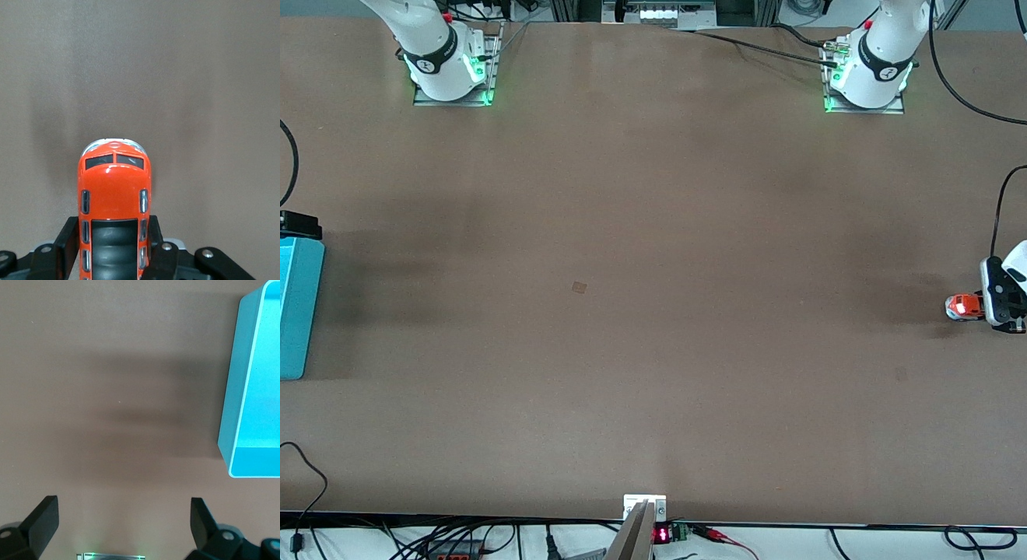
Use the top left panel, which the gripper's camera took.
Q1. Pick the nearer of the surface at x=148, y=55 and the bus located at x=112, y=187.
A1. the bus located at x=112, y=187

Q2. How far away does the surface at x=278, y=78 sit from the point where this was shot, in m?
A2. 0.196m

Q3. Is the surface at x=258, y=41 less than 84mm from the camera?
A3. no

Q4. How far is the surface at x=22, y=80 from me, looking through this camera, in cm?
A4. 16.5cm

